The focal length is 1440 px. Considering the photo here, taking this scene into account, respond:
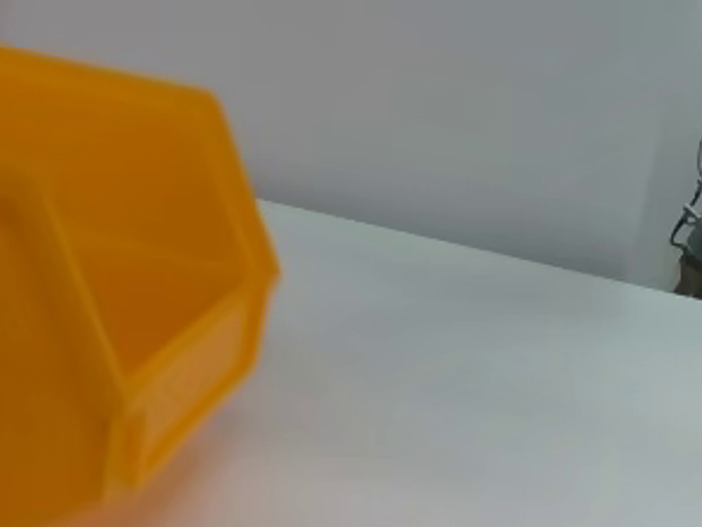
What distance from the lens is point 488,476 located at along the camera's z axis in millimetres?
531

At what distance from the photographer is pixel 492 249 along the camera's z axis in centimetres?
84.0

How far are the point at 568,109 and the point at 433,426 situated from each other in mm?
299

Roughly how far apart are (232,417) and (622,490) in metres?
0.147

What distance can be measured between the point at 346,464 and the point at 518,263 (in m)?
0.294

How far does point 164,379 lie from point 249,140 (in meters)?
0.441

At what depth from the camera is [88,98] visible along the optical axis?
0.510 meters

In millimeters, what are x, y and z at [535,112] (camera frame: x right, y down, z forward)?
(105, -86, 811)

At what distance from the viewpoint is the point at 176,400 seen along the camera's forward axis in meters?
0.443

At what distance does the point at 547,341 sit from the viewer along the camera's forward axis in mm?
677

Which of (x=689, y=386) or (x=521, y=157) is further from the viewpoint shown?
(x=521, y=157)

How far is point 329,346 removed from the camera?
630 millimetres

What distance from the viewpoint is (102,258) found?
0.522m

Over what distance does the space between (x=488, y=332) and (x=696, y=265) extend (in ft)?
4.857

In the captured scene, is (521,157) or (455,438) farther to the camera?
(521,157)

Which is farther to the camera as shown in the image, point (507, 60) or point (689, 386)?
point (507, 60)

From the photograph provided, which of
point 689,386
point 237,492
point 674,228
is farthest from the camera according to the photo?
point 674,228

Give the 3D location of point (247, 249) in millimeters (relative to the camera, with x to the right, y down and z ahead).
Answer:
(-37, -5, 514)

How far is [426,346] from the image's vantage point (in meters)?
0.649

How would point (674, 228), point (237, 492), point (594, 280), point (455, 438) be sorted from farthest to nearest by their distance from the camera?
point (674, 228) > point (594, 280) > point (455, 438) > point (237, 492)

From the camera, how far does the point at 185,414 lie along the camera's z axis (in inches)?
17.95

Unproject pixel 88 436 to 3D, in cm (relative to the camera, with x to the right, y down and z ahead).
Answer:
(-7.3, 4.8, 40.5)

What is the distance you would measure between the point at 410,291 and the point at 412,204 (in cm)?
13.4
